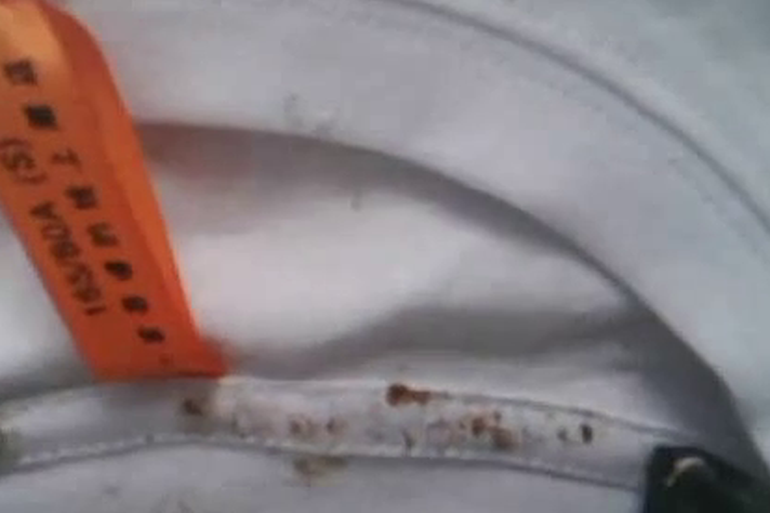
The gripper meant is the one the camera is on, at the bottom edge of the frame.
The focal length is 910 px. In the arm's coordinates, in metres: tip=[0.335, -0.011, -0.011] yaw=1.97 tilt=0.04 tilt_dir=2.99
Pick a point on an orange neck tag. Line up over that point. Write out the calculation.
Orange neck tag: pixel (79, 218)
Spot straight below the gripper: (289, 510)
Error right in the picture ~ -0.022 m
Error up in the picture ~ 0.044 m
Picture right, in the arm's axes = (cos(yaw), sin(yaw)) = (cos(1.97), sin(1.97)) = (-0.389, 0.921)
Picture up, in the arm's axes = (-sin(yaw), cos(yaw)) = (-0.921, -0.389)
Move = error right * picture right + error up * picture up = -0.022 * (-0.389, 0.921) + 0.044 * (-0.921, -0.389) = (-0.032, -0.037) m
Goal = tip + move = (0.335, -0.011) + (-0.032, -0.037) = (0.303, -0.048) m
Distance to move = sqrt((-0.032)**2 + (-0.037)**2) = 0.049 m
Already lined up (within 0.02 m)? 0.049 >= 0.02, so no
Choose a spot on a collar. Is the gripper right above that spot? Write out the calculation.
Collar: pixel (430, 497)
Spot straight below the gripper: (289, 510)
Error right in the picture ~ 0.018 m
Error up in the picture ~ 0.002 m
Picture right, in the arm's axes = (cos(yaw), sin(yaw)) = (cos(1.97), sin(1.97)) = (-0.389, 0.921)
Picture up, in the arm's axes = (-sin(yaw), cos(yaw)) = (-0.921, -0.389)
Move = error right * picture right + error up * picture up = 0.018 * (-0.389, 0.921) + 0.002 * (-0.921, -0.389) = (-0.009, 0.016) m
Goal = tip + move = (0.335, -0.011) + (-0.009, 0.016) = (0.326, 0.005) m
Distance to move = sqrt((-0.009)**2 + 0.016**2) = 0.018 m
Lined up (within 0.02 m)? 0.018 < 0.02, so yes
